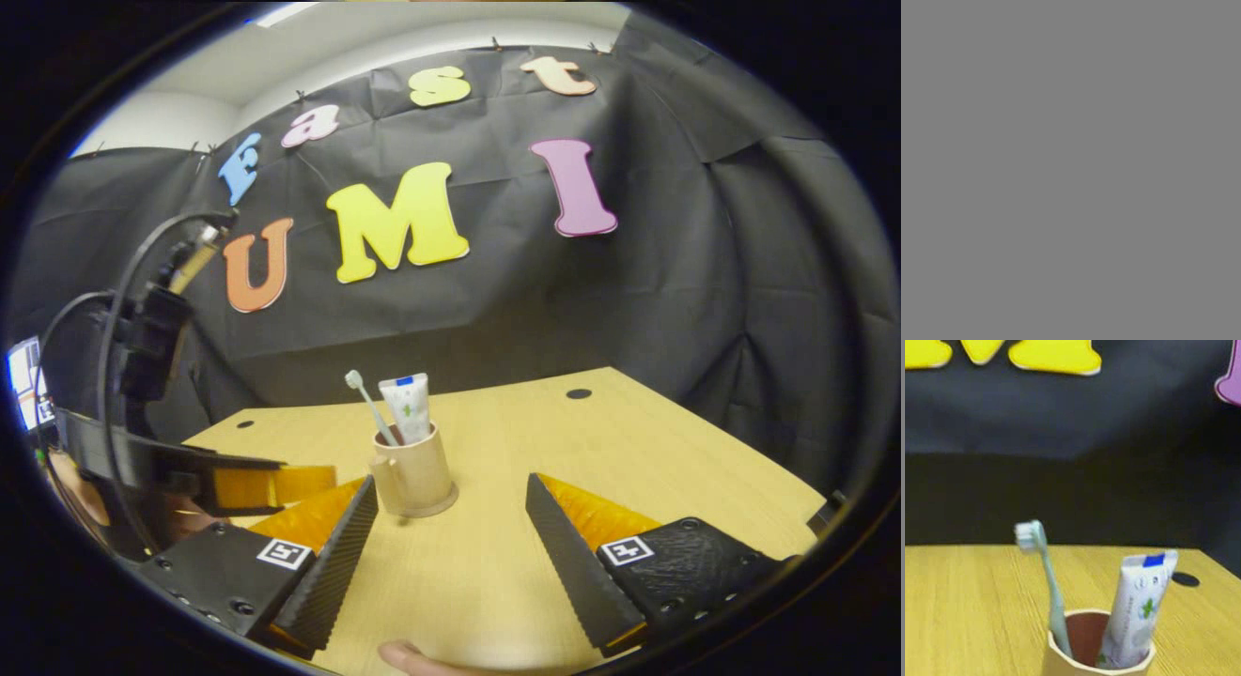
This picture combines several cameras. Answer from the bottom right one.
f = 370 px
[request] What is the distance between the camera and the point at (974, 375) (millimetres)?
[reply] 463 mm
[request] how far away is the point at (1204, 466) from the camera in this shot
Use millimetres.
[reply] 652 mm
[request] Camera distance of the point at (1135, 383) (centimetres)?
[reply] 54.7 cm
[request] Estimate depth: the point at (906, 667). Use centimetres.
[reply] 29.6 cm
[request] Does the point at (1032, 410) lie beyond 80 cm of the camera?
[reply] No
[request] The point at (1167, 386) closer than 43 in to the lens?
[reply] Yes
